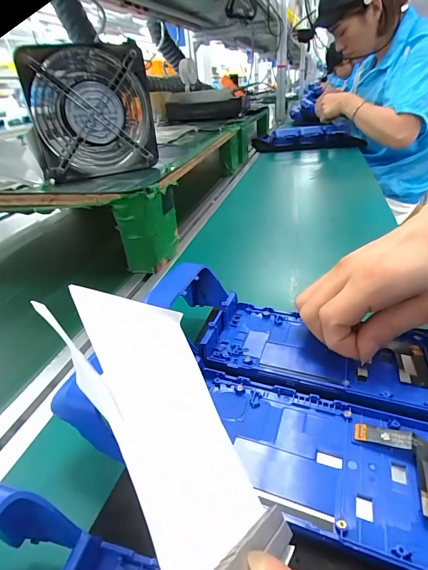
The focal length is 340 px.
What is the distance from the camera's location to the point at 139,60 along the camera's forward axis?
1.391ft

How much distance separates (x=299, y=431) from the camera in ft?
0.67

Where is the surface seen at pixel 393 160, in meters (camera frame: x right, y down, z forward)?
(0.568, -0.394, 1.060)

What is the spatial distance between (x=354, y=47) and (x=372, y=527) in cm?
118.9

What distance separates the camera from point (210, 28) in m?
1.71

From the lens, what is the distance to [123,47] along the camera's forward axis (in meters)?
0.41

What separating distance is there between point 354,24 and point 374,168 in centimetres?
40.8

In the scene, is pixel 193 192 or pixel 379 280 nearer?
pixel 379 280

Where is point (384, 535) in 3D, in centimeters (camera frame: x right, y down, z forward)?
(7.8, 11.5, 15.3)

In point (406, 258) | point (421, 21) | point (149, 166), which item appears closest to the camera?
point (406, 258)

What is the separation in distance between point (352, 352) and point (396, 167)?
1054 mm

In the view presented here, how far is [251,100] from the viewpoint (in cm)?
178.9

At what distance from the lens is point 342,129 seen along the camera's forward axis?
111.9cm

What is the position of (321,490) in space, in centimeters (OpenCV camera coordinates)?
(5.6, 10.7, 17.4)

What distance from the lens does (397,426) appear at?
20.0 cm

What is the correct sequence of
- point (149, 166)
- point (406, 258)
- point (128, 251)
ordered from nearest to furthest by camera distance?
point (406, 258)
point (128, 251)
point (149, 166)

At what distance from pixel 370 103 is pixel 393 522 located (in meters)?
1.12

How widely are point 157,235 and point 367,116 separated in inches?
32.39

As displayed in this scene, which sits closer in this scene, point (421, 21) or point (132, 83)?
point (132, 83)

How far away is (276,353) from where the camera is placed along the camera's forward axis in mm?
262

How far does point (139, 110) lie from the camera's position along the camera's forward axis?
45.0 centimetres

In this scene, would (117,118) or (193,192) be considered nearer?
(117,118)

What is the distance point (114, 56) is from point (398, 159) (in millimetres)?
959
